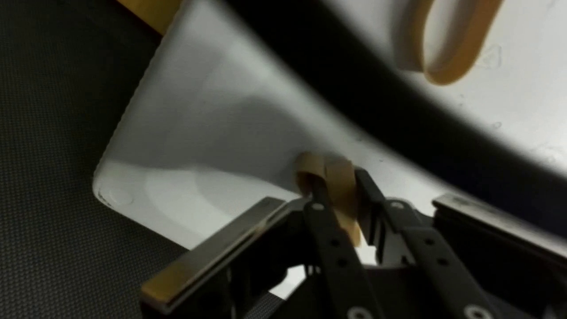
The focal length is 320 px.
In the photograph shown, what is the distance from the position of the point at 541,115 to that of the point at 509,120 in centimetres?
1.2

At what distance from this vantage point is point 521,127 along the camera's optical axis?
0.463 ft

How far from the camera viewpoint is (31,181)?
19.0 cm

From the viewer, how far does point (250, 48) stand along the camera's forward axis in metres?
0.132

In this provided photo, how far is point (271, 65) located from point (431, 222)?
0.088 m

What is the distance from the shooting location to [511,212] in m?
0.171

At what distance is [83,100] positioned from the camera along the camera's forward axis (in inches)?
9.40

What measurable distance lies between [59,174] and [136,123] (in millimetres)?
84

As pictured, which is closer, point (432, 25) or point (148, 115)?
point (432, 25)

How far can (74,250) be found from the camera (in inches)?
7.32

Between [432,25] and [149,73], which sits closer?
[432,25]

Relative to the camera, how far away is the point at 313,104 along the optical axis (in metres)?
0.145

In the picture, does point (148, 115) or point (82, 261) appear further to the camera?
point (82, 261)

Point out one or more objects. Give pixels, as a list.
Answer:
- rubber band (342, 186)
- black cable (398, 97)

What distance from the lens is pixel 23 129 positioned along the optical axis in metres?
0.202

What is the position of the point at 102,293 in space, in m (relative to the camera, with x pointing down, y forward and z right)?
(0.075, 0.184, -0.103)

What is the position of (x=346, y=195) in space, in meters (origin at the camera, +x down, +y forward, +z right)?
(0.016, 0.147, 0.028)

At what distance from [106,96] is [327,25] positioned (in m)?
0.202
